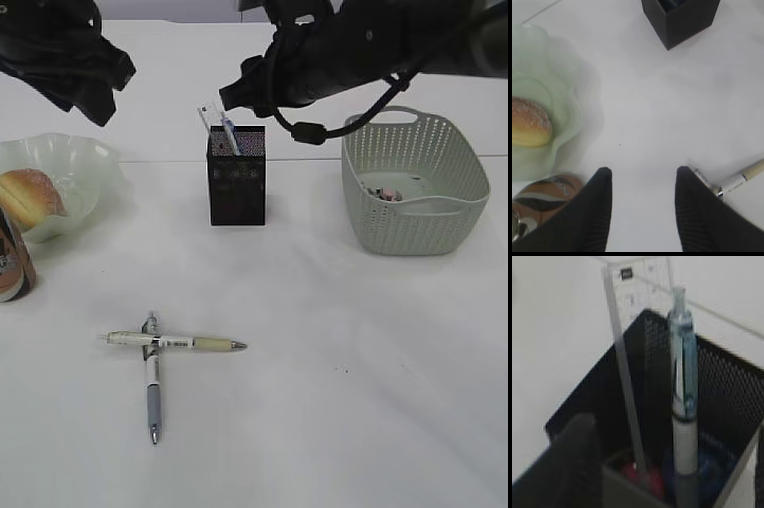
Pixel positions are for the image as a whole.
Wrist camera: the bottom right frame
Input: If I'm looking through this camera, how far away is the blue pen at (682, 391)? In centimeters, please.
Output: 24.3 cm
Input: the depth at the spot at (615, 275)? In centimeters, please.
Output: 22.5 cm
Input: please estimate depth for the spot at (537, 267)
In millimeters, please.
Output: 400 mm
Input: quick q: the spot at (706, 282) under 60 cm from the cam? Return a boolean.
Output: true
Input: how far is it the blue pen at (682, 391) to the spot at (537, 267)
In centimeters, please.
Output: 20.2 cm
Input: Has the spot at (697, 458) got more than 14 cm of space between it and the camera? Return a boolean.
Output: true
